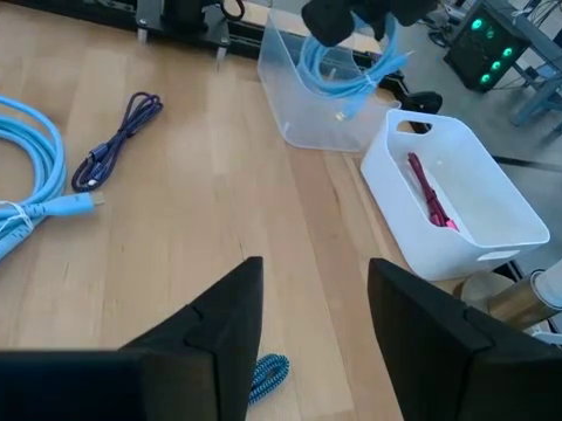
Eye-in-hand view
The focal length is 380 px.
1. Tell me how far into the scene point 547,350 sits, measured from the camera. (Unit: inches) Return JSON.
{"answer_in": 2.4}
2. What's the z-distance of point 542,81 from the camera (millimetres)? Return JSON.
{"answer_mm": 3010}
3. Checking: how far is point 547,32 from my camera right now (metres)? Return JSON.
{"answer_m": 3.059}
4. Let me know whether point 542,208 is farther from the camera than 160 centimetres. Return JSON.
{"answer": true}
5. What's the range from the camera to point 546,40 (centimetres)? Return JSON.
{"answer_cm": 279.3}
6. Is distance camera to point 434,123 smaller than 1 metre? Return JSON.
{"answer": true}
